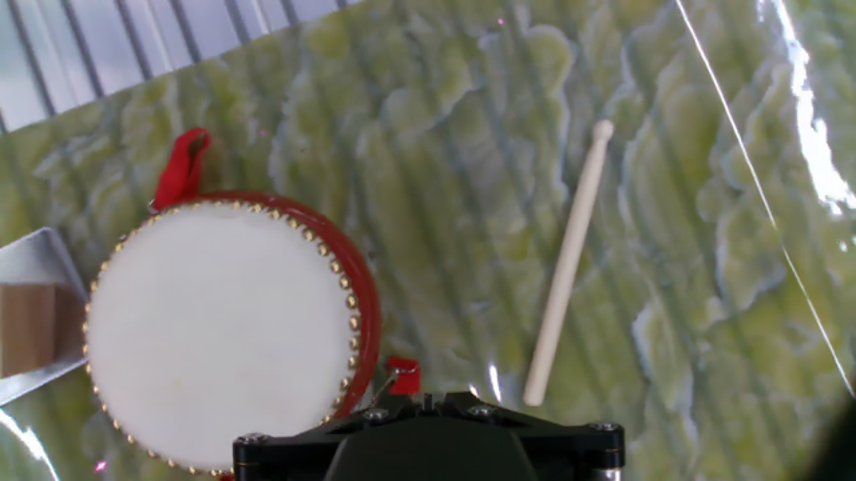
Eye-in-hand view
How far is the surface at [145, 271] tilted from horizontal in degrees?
4
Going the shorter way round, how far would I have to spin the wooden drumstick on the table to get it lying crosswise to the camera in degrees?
75
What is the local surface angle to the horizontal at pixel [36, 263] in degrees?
1
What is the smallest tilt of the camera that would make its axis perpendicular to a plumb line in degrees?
89
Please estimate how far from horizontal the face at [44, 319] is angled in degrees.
88
